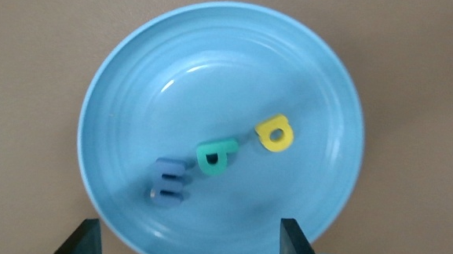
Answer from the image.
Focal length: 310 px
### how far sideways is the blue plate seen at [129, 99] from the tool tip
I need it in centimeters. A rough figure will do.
Left by 5 cm.

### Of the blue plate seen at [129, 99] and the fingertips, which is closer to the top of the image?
The blue plate seen at [129, 99].

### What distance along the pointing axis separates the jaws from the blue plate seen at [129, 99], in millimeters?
Approx. 60 mm.

